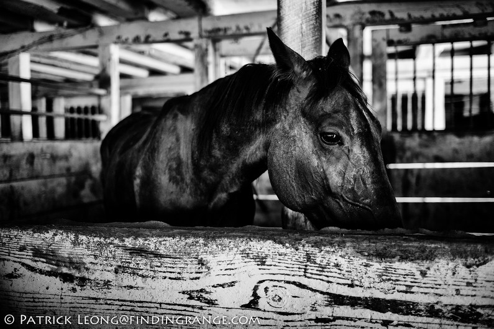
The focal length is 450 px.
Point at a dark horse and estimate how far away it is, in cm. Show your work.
Position in the image: (250, 143)
Edge pixels: (104, 166), (379, 136)
Span in the image = √((379 - 104)² + (166 - 136)²) = 277 px
True span ≈ 115.0 cm
Depth = focal length · true span / span in the image = 450 · 115.0 / 277 = 186.8 cm
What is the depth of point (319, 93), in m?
1.673
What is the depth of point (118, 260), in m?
1.291
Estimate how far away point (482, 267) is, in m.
1.106
